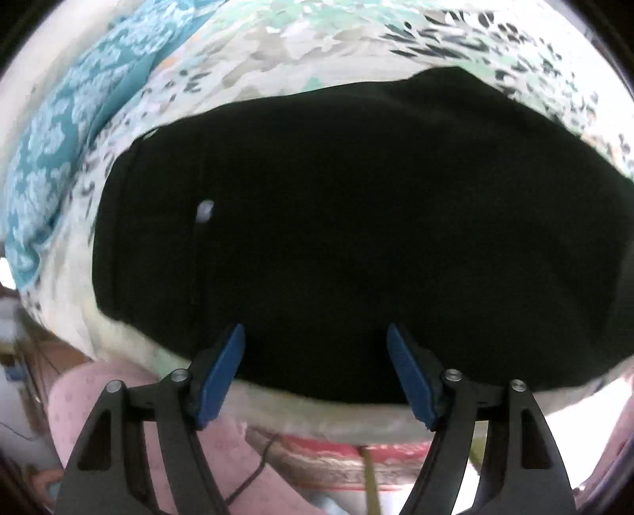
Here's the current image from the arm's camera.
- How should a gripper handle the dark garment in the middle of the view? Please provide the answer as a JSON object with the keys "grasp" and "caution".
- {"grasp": "Pinch the near edge of the fabric between the two fingers and lift gently.", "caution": "Avoid catching the cloth underneath along with the garment."}
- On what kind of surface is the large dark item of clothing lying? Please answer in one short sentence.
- It is lying on a pale fabric covering printed with leaves, which appears to be on a bed.
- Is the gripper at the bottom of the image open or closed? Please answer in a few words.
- It is open.
- Where along the depth axis is the pants at (x=356, y=237), counting from the camera?
- 0.127 m
